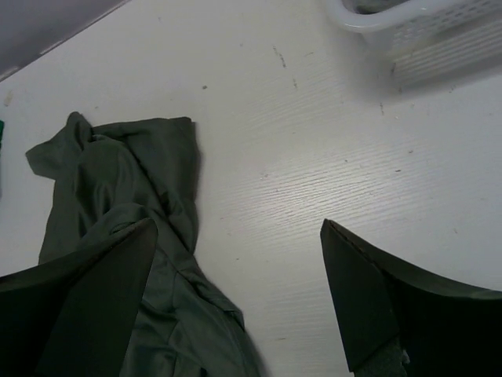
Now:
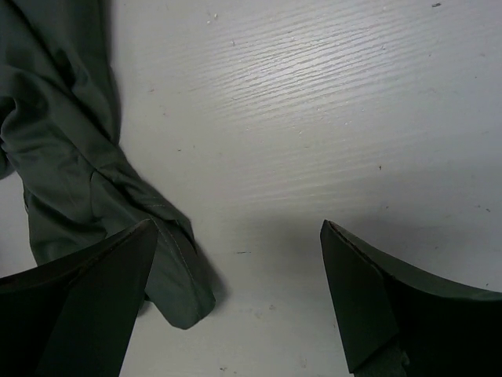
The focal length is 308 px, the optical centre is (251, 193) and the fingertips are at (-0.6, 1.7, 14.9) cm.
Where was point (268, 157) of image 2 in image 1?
[301, 264]
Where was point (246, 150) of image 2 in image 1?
[285, 259]
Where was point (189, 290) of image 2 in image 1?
[241, 368]
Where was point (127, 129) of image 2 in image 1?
[201, 244]
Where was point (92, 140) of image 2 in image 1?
[178, 251]
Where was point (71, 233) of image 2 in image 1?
[153, 321]
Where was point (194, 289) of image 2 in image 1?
[244, 367]
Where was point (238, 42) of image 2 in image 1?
[280, 190]
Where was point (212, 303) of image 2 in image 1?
out of view
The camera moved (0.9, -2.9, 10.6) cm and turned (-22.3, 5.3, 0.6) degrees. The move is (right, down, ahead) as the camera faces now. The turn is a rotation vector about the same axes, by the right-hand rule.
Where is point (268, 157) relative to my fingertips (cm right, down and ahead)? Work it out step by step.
Match in image 1: (301, 264)
Lens distortion: small
Corrected for the turn = (301, 264) rotated by (22.3, -5.3, -0.6) degrees = (271, 142)
Disparity in y = 142 - 157 = -15 px
Pixels from centre = 142 - 193 = -51 px
Depth = (focal length · move down - pixels from centre · move ahead) / disparity = (308 · (-2.9) - (-51) · 10.6) / (-15) = (-893.2 - (-540.6)) / (-15) = -352.6 / (-15) = 23.5 cm
Right of the camera = (x - centre x) · depth / focal length = (268 - 251) · 23.5 / 308 = 1.3 cm
Down from the camera = (y - centre y) · depth / focal length = (157 - 193) · 23.5 / 308 = -2.7 cm
Offset = (right, down, depth) - fingertips = (1.3, -2.7, 23.5) - (-0.6, 1.7, 14.9) = (1.9, -4.4, 8.6) cm
Between the fingers? no
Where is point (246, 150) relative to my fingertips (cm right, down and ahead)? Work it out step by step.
Match in image 1: (285, 259)
Lens distortion: small, but there's too little parallax to triangulate reliably
Depth ≈ 23.1 cm
Right of the camera = (x - centre x) · depth / focal length = (246 - 251) · 23.1 / 308 = -0.4 cm
Down from the camera = (y - centre y) · depth / focal length = (150 - 193) · 23.1 / 308 = -3.2 cm
Offset = (right, down, depth) - fingertips = (-0.4, -3.2, 23.1) - (-0.6, 1.7, 14.9) = (0.2, -4.9, 8.2) cm
Between the fingers? no
